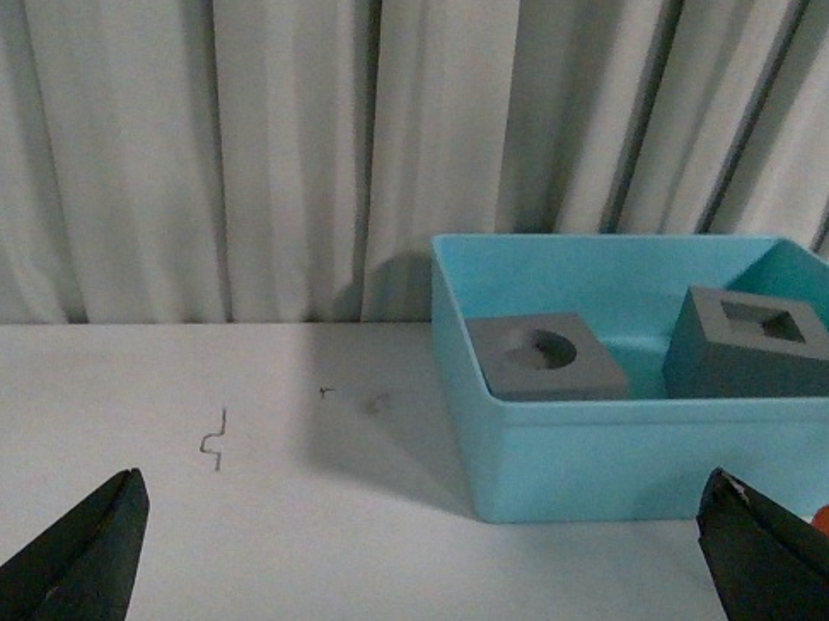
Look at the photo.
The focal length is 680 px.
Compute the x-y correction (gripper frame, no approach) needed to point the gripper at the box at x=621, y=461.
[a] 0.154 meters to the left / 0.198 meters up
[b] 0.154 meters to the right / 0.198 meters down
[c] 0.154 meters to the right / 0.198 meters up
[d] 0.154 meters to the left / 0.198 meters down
b
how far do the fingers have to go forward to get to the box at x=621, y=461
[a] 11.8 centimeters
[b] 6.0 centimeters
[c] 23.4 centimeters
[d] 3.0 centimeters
c
